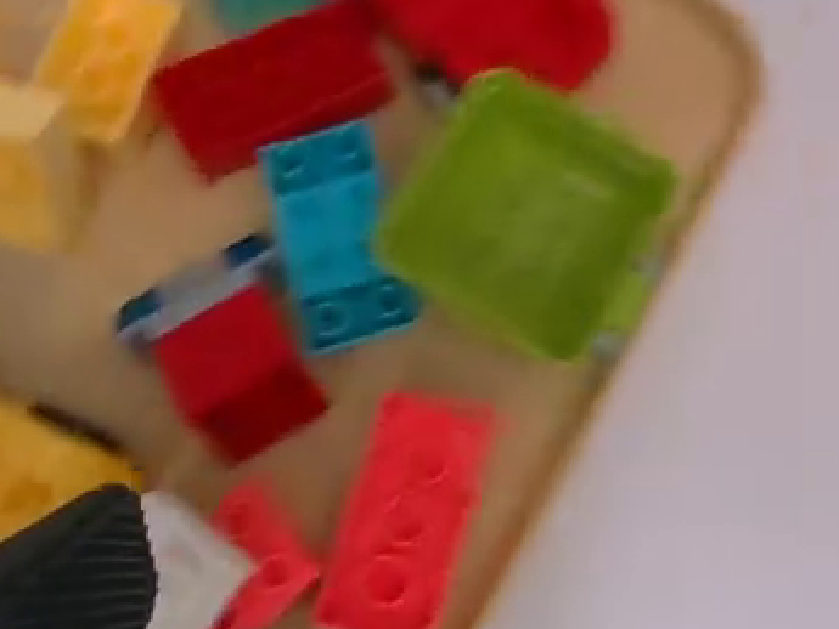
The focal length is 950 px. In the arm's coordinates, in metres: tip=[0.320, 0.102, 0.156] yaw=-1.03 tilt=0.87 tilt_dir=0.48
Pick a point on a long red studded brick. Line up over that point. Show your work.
Long red studded brick: pixel (412, 520)
Going straight down, the gripper lands at: (508, 575)
Offset right in the picture ≈ -0.027 m
Offset up in the picture ≈ 0.014 m
Picture right, in the arm's axes = (cos(yaw), sin(yaw)) = (cos(-1.03), sin(-1.03)) = (0.515, -0.857)
Picture up, in the arm's axes = (-sin(yaw), cos(yaw)) = (0.857, 0.515)
Move = offset right * picture right + offset up * picture up = -0.027 * (0.515, -0.857) + 0.014 * (0.857, 0.515) = (-0.002, 0.030) m
Goal = tip + move = (0.320, 0.102) + (-0.002, 0.030) = (0.318, 0.132) m
Distance to move = sqrt((-0.002)^2 + 0.030^2) = 0.030 m
Already lined up (within 0.02 m)? 0.030 >= 0.02, so no
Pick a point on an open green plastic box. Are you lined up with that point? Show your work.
Open green plastic box: pixel (526, 217)
Going straight down, the gripper lands at: (508, 575)
Offset right in the picture ≈ 0.003 m
Offset up in the picture ≈ 0.096 m
Picture right, in the arm's axes = (cos(yaw), sin(yaw)) = (cos(-1.03), sin(-1.03)) = (0.515, -0.857)
Picture up, in the arm's axes = (-sin(yaw), cos(yaw)) = (0.857, 0.515)
Move = offset right * picture right + offset up * picture up = 0.003 * (0.515, -0.857) + 0.096 * (0.857, 0.515) = (0.084, 0.047) m
Goal = tip + move = (0.320, 0.102) + (0.084, 0.047) = (0.404, 0.149) m
Distance to move = sqrt(0.084^2 + 0.047^2) = 0.096 m
Lined up (within 0.02 m)? 0.096 >= 0.02, so no
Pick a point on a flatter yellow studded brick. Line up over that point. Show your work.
Flatter yellow studded brick: pixel (108, 57)
Going straight down, the gripper lands at: (508, 575)
Offset right in the picture ≈ -0.126 m
Offset up in the picture ≈ 0.147 m
Picture right, in the arm's axes = (cos(yaw), sin(yaw)) = (cos(-1.03), sin(-1.03)) = (0.515, -0.857)
Picture up, in the arm's axes = (-sin(yaw), cos(yaw)) = (0.857, 0.515)
Move = offset right * picture right + offset up * picture up = -0.126 * (0.515, -0.857) + 0.147 * (0.857, 0.515) = (0.061, 0.184) m
Goal = tip + move = (0.320, 0.102) + (0.061, 0.184) = (0.381, 0.286) m
Distance to move = sqrt(0.061^2 + 0.184^2) = 0.194 m
Already lined up (within 0.02 m)? 0.194 >= 0.02, so no
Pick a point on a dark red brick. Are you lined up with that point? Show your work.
Dark red brick: pixel (268, 83)
Going straight down, the gripper lands at: (508, 575)
Offset right in the picture ≈ -0.075 m
Offset up in the picture ≈ 0.137 m
Picture right, in the arm's axes = (cos(yaw), sin(yaw)) = (cos(-1.03), sin(-1.03)) = (0.515, -0.857)
Picture up, in the arm's axes = (-sin(yaw), cos(yaw)) = (0.857, 0.515)
Move = offset right * picture right + offset up * picture up = -0.075 * (0.515, -0.857) + 0.137 * (0.857, 0.515) = (0.079, 0.135) m
Goal = tip + move = (0.320, 0.102) + (0.079, 0.135) = (0.399, 0.237) m
Distance to move = sqrt(0.079^2 + 0.135^2) = 0.156 m
Lined up (within 0.02 m)? 0.156 >= 0.02, so no
